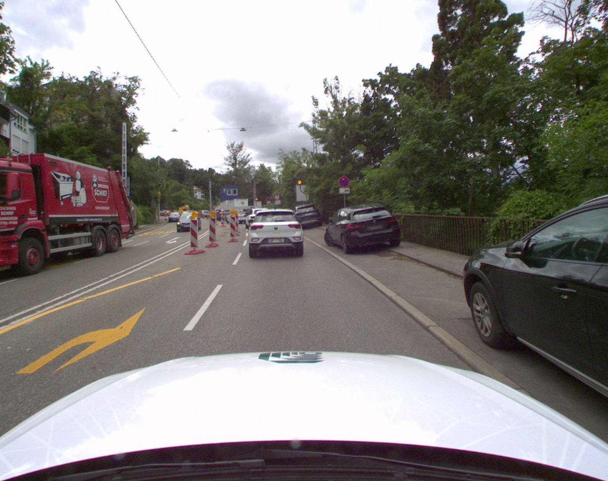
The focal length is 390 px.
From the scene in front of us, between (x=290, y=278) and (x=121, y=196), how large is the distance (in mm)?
11986

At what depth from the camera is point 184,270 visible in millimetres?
10281

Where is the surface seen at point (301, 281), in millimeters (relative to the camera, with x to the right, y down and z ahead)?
(-77, 822, 8183)

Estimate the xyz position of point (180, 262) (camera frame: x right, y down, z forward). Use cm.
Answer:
(-383, 64, 1184)

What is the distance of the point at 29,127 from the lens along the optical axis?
135 ft

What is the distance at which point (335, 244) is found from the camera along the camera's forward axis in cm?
1518

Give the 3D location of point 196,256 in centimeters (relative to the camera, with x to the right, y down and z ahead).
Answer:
(-379, 52, 1355)

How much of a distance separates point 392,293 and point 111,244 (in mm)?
13230

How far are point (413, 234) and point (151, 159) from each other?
153ft

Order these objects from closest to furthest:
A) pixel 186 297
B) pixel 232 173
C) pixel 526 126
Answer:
pixel 186 297
pixel 526 126
pixel 232 173

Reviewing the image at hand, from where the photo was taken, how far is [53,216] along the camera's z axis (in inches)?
468

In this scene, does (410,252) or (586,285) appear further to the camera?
(410,252)

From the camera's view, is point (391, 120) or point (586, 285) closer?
point (586, 285)

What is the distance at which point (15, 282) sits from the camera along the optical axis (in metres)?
9.54

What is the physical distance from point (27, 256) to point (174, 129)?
23.8 metres

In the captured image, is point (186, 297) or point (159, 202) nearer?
point (186, 297)

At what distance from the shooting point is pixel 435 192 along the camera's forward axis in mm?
15147

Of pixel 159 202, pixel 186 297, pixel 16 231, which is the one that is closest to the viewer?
pixel 186 297

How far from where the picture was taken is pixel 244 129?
3281 cm

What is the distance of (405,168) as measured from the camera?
16.2 meters

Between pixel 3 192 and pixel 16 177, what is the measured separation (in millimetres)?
1821

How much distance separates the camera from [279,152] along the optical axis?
51.5 metres

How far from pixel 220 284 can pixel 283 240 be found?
156 inches
